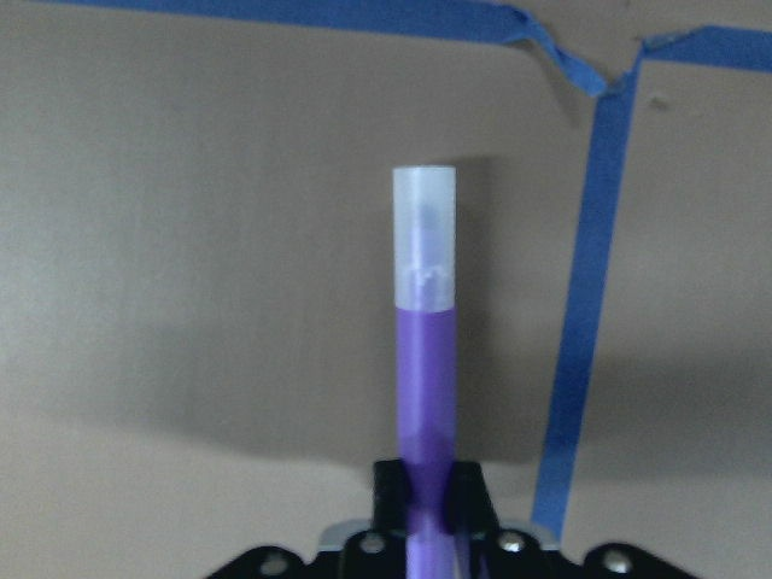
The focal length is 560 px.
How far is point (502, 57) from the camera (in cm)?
14.6
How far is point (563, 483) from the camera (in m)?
0.167
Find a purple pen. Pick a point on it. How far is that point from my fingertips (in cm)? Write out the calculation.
Where the fingertips would meet: at (432, 492), depth ≈ 16.0 cm
Purple pen: at (425, 189), depth ≈ 13.8 cm
Forward = object depth - fingertip depth = 13.8 - 16.0 = -2.2 cm
Right of the fingertips ≈ -0.3 cm
Down from the fingertips ≈ -8.3 cm
Straight-line distance = sqrt(forward^2 + right^2 + down^2) = sqrt((-2.2)^2 + (-0.3)^2 + (-8.3)^2) = 8.6 cm
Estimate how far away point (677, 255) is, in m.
0.154
